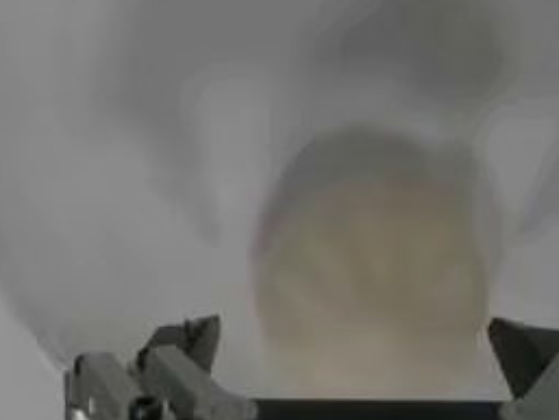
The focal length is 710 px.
Question: Say the depth of the surface at (55, 353). [centimeters] Reply in plain English.
Answer: The distance from the camera to the surface at (55, 353) is 26.9 centimetres.

Question: Estimate the distance between the camera and the surface at (329, 416). [centimeters] Reply in plain English.
Answer: The image puts the surface at (329, 416) at a depth of 16.7 centimetres.

Question: depth from camera for the surface at (96, 122)
[centimeters] Reply in plain English.
Answer: The estimated depth of the surface at (96, 122) from the camera is 25.0 centimetres.

Question: What depth would a depth sensor at the camera report for the surface at (327, 122) in centimeters? Reply in plain English.
Answer: The z-distance from the camera to the surface at (327, 122) is 25.3 centimetres.

Question: What's the straight distance from the surface at (327, 122) over to the surface at (92, 140) in centimeters? Reply in plain English.
Answer: Taking depth into account, the surface at (327, 122) and the surface at (92, 140) are 8.2 centimetres apart.

Question: The surface at (96, 122) from the surface at (329, 416), distance in centimeters? Reply in plain English.
Answer: Taking depth into account, the surface at (96, 122) and the surface at (329, 416) are 13.6 centimetres apart.

Question: Can you tell how far the surface at (460, 340) is from the camera in centimeters? Reply in plain English.
Answer: Looking through the camera, the surface at (460, 340) is about 27.0 centimetres away.

